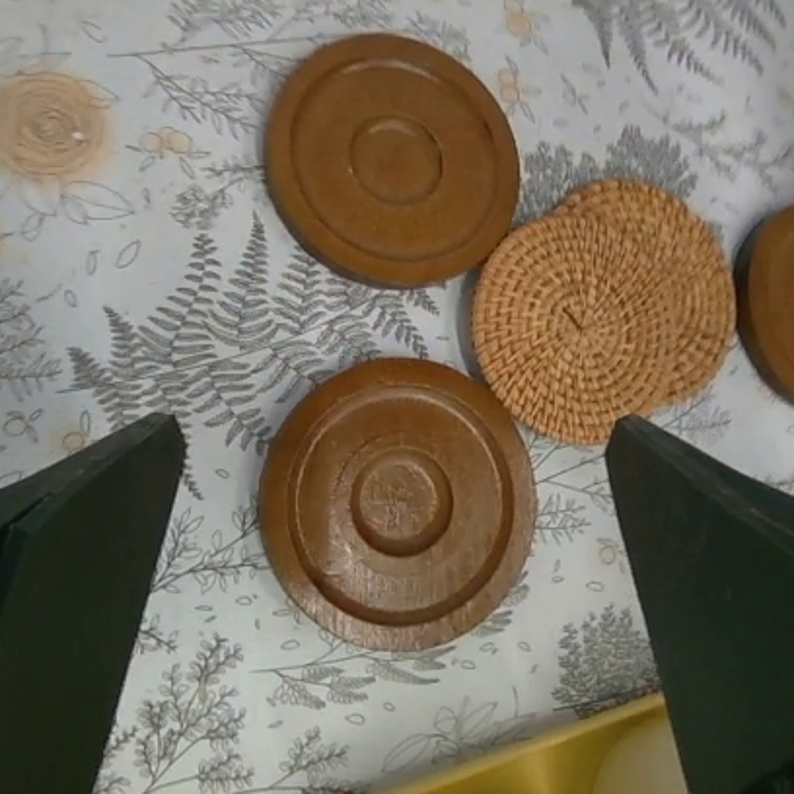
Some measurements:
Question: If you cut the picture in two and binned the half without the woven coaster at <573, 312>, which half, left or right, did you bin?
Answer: left

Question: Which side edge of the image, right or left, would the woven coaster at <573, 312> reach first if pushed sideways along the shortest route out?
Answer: right

